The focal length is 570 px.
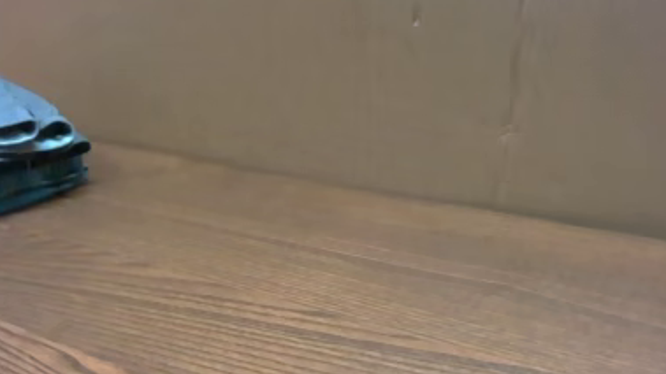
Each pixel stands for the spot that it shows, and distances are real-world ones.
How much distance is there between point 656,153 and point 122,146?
27.01 inches

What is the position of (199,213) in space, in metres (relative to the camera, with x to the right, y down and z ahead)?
(-0.146, 0.030, 0.628)

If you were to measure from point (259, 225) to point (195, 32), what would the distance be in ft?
0.876

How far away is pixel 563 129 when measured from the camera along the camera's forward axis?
1.864 ft

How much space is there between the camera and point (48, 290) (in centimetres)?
48.2

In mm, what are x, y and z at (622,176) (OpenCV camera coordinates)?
(288, -10, 563)

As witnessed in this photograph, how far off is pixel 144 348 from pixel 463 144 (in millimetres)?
382

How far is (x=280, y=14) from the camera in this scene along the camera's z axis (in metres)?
0.644

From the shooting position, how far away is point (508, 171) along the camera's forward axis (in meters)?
0.609

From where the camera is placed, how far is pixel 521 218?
2.009ft

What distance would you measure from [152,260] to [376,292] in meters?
0.212

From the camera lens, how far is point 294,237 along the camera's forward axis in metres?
0.573

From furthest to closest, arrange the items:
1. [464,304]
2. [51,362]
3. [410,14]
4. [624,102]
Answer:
[410,14] > [624,102] > [464,304] > [51,362]

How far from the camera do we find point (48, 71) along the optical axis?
859 millimetres

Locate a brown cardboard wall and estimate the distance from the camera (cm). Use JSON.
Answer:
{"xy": [484, 43], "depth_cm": 56.4}

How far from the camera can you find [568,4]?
52.0 cm

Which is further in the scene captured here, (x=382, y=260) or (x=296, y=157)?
(x=296, y=157)

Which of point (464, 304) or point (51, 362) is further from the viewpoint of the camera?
point (464, 304)
